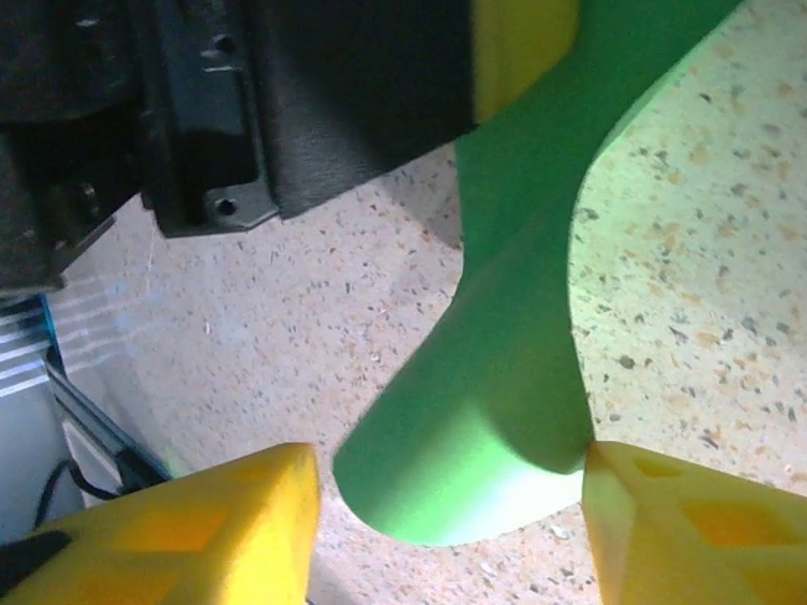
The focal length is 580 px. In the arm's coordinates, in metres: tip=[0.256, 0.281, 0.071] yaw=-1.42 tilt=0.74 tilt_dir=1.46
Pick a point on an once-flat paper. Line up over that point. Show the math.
Once-flat paper: at (513, 385)
Where the gripper would land: (513, 426)
Offset right in the image: about -0.003 m
Offset up in the image: about 0.006 m
Image right, in the arm's axes = (cos(yaw), sin(yaw)) = (cos(-1.42), sin(-1.42)) = (0.150, -0.989)
Image up, in the arm's axes = (-sin(yaw), cos(yaw)) = (0.989, 0.150)
Move = offset right * image right + offset up * image up = -0.003 * (0.150, -0.989) + 0.006 * (0.989, 0.150) = (0.005, 0.004) m
Target = tip + move = (0.256, 0.281) + (0.005, 0.004) = (0.261, 0.285) m
Length of the move = sqrt(0.005^2 + 0.004^2) = 0.006 m
Lined up already (within 0.02 m)? 0.006 < 0.02, so yes
